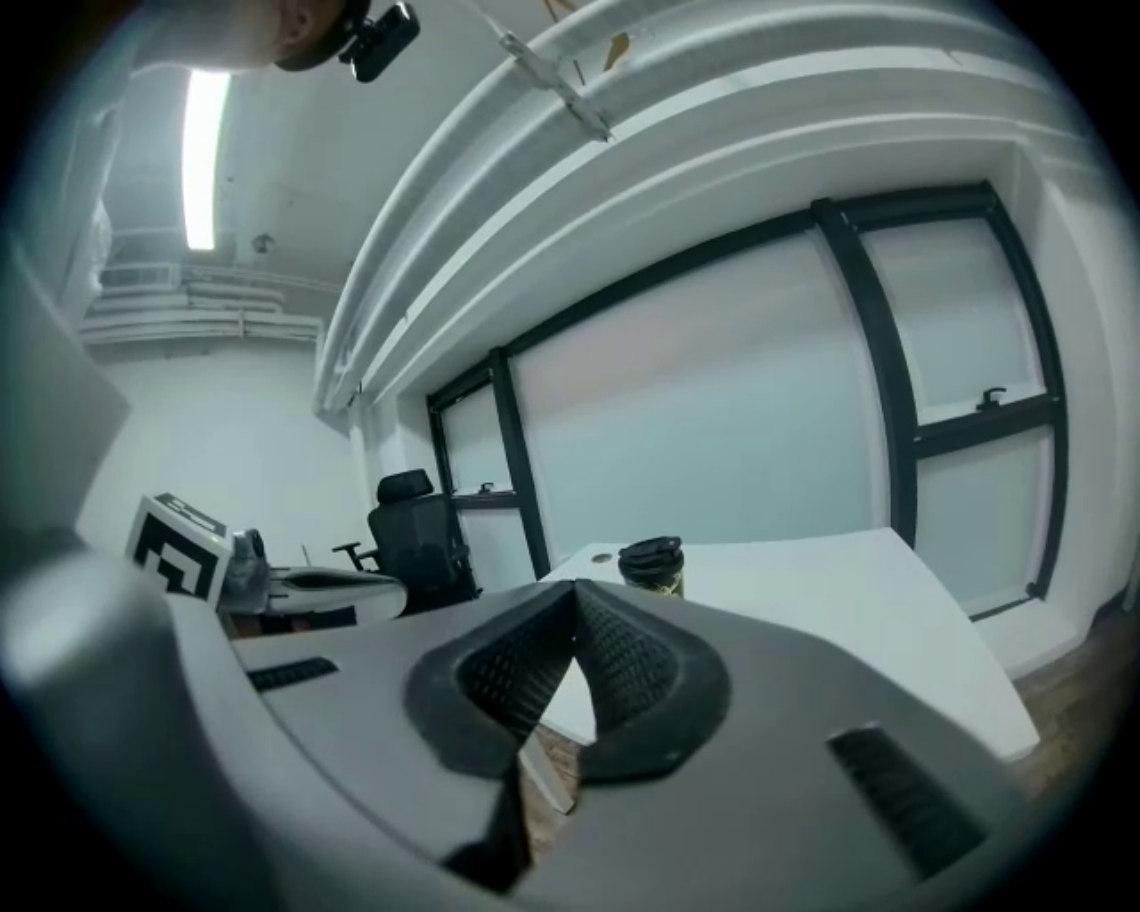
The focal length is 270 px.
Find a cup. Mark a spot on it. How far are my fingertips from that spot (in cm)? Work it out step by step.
Where the fingertips would meet: pixel (556, 576), depth: about 10.7 cm
Cup: pixel (651, 565), depth: about 31.9 cm
Forward = object depth - fingertip depth = 31.9 - 10.7 = 21.2 cm
Right of the fingertips: about 10.5 cm
Down from the fingertips: about 9.4 cm
Total distance = sqrt(forward^2 + right^2 + down^2) = sqrt(21.2^2 + 10.5^2 + 9.4^2) = 25.5 cm
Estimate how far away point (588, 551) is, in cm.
87.9
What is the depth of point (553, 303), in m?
1.152
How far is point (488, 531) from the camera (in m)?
1.818
